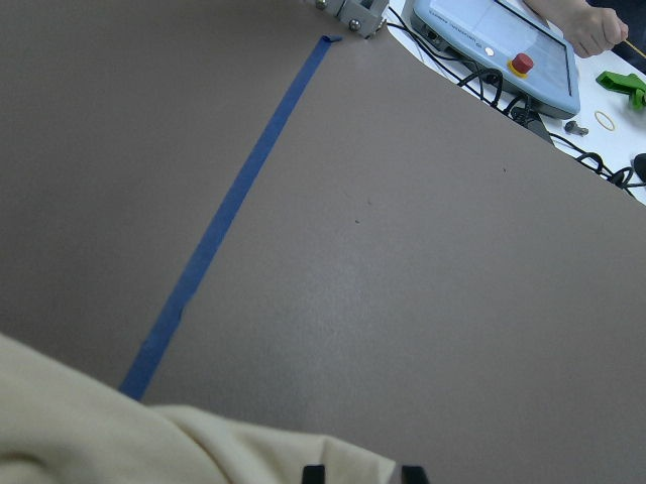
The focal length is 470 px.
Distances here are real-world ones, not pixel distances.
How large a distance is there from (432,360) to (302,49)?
0.25 meters

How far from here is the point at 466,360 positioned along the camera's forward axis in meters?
0.28

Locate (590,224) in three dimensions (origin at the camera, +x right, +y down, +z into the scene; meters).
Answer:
(0.239, -0.015, 0.418)

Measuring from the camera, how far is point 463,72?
0.68 metres

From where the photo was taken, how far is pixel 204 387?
0.21 meters

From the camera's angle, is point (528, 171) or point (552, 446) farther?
point (528, 171)

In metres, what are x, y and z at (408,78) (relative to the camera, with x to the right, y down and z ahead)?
(0.074, -0.143, 0.409)

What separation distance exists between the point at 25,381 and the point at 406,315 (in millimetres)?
191

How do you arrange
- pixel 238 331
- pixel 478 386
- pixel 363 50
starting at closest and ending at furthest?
1. pixel 238 331
2. pixel 478 386
3. pixel 363 50

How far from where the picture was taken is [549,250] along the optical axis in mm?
371

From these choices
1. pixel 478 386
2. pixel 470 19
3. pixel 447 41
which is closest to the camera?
pixel 478 386

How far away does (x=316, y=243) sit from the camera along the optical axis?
275 mm

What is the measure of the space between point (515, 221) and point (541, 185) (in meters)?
0.07

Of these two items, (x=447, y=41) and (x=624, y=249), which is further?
(x=447, y=41)

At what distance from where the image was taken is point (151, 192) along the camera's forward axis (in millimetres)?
246

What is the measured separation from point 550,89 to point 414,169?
473 mm

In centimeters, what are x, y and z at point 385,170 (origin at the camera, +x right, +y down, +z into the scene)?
(4.4, -5.0, 33.4)

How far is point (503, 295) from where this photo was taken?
12.66 inches

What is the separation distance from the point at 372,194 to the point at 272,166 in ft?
0.24

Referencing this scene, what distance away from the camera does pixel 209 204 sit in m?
0.26

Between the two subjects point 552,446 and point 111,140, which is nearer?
point 111,140

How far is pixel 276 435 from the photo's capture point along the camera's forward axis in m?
0.21

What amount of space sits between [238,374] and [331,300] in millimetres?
67
